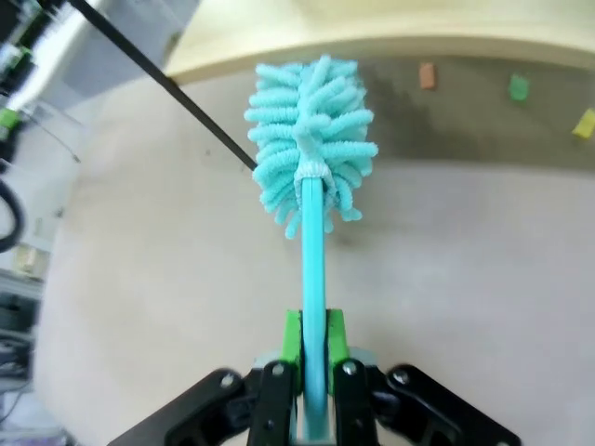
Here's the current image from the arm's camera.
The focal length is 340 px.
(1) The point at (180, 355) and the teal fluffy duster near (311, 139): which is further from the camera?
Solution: point at (180, 355)
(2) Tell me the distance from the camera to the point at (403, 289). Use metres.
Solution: 0.264
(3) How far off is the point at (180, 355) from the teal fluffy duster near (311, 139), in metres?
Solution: 0.280
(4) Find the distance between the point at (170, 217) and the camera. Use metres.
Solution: 0.381
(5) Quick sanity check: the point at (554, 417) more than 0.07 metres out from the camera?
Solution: yep
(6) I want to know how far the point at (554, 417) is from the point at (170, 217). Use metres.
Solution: 0.444
